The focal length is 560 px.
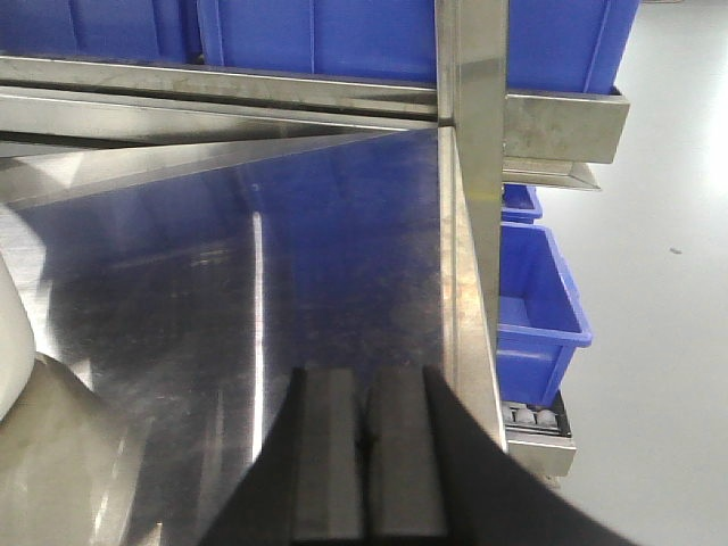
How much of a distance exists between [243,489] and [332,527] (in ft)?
0.044

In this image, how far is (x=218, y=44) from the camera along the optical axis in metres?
0.588

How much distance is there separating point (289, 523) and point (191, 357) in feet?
0.785

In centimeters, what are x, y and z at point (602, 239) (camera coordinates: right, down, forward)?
(78.0, -5.0, 185.5)

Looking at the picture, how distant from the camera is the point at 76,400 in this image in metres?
0.267

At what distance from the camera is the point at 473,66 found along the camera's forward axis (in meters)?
0.523

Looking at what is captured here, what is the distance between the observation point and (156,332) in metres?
0.316

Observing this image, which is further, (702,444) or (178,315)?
(702,444)

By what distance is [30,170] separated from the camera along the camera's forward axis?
540 mm

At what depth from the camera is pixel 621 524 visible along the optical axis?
105.2 centimetres

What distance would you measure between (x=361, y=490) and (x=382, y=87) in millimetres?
547

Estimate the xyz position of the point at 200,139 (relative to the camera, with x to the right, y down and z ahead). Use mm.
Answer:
(-176, -125, 607)

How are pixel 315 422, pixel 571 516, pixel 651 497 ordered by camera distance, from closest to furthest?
pixel 571 516, pixel 315 422, pixel 651 497

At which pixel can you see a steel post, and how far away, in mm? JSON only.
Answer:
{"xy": [478, 137], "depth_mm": 562}

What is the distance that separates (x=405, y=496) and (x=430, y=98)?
1.778ft

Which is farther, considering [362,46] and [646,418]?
[646,418]

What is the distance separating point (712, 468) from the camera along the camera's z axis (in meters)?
1.145

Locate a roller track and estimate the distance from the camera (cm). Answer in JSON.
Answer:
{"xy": [536, 416], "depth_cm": 103.7}

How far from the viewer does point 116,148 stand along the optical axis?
621 millimetres
